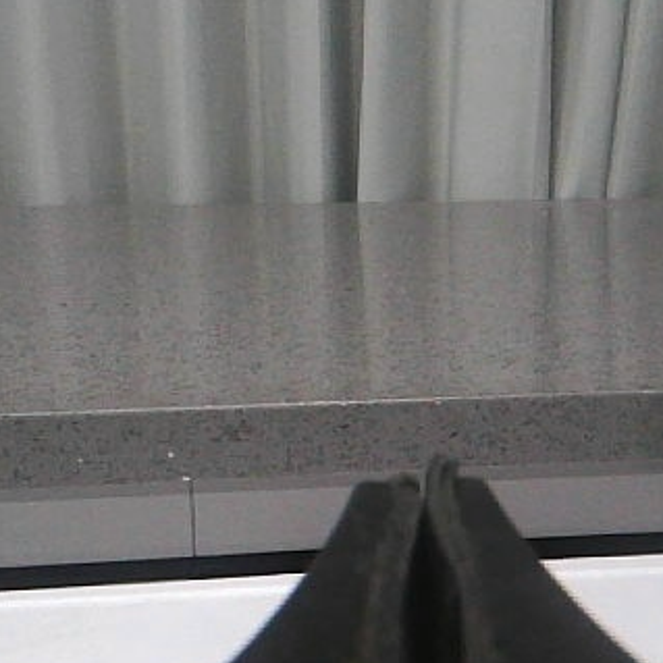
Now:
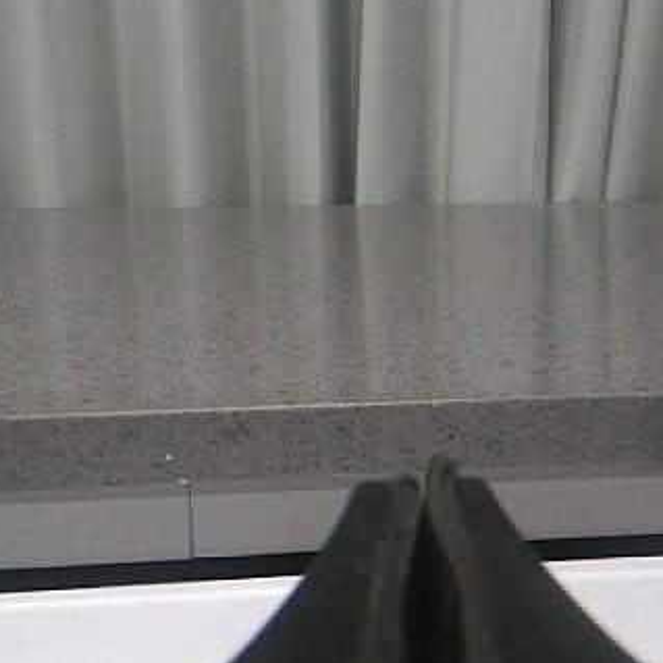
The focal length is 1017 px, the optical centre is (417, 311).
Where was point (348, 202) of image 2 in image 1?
[350, 200]
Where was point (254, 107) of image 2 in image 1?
[256, 104]
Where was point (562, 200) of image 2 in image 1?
[564, 198]
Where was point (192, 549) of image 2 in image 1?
[193, 547]
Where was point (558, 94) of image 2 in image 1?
[559, 92]
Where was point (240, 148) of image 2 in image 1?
[241, 146]
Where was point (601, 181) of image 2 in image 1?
[603, 179]
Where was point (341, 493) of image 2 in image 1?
[342, 492]
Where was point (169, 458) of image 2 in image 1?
[171, 455]
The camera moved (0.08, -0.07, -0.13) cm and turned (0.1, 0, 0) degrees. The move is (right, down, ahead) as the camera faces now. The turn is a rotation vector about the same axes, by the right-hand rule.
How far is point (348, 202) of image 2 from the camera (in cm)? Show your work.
Same point in image 1: (350, 200)
Lens distortion: small
Corrected for the turn = (350, 200) rotated by (-0.1, 0, 0) degrees = (350, 202)
Parallax in x = 350 − 348 = 2 px, too small to triangulate
Depth ≈ 118.2 cm
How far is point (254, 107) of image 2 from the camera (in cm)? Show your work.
Same point in image 1: (256, 104)
Lens distortion: small
Corrected for the turn = (256, 104) rotated by (-0.1, 0, 0) degrees = (256, 106)
Parallax in x = 256 − 254 = 2 px, too small to triangulate
Depth ≈ 114.5 cm
